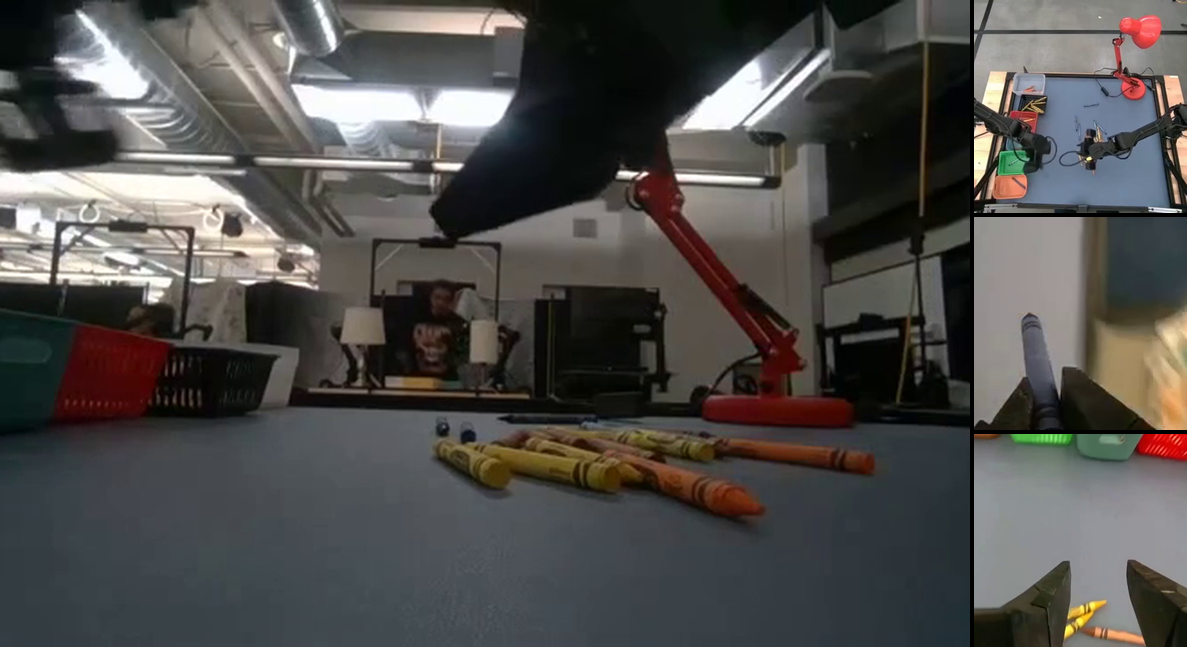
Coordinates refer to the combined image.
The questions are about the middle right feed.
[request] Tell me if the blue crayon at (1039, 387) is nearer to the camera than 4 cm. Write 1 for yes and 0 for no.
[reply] 0
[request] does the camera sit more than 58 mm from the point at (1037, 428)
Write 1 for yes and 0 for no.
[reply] 1
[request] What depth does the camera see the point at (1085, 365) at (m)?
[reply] 0.307 m
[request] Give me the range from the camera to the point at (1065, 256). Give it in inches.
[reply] 11.3 in
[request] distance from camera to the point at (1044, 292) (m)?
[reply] 0.273 m
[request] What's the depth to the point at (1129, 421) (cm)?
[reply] 7.8 cm
